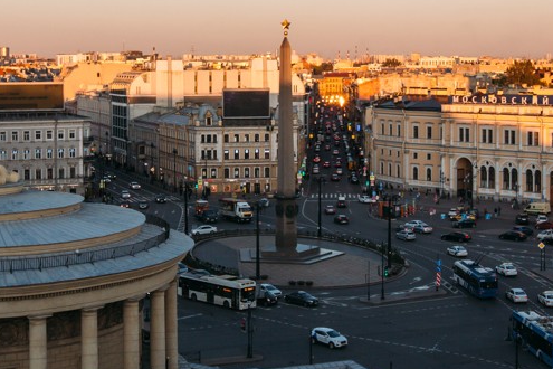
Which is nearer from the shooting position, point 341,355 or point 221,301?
point 341,355

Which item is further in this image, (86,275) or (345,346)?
(345,346)

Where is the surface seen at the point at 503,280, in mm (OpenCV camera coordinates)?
(15463, 6472, 71206)

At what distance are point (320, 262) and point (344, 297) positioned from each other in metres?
11.8

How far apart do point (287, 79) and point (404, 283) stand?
741 inches

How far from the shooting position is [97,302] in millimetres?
28563

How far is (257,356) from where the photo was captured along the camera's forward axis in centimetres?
5167

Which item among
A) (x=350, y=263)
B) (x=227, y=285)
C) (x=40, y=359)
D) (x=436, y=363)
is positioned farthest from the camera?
(x=350, y=263)

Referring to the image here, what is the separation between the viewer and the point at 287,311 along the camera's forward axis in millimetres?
63330

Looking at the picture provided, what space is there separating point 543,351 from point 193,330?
19017 millimetres

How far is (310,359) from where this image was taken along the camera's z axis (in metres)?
50.4

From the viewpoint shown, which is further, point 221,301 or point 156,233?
point 221,301

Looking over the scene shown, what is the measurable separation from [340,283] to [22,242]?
4375cm

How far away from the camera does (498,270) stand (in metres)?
73.0

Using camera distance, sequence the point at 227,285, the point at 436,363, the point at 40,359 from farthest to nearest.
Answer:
the point at 227,285 > the point at 436,363 > the point at 40,359

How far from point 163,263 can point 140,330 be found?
2.21 metres

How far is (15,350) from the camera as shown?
28164 millimetres

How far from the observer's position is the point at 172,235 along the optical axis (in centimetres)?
3296

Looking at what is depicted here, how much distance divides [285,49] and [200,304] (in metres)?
23.0

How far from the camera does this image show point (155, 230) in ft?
106

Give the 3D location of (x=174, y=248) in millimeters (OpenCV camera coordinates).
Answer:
(-2997, 1878, 31145)

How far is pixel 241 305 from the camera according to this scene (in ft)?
206

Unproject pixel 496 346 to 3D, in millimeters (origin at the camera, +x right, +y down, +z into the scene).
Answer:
(11295, 8235, 53878)
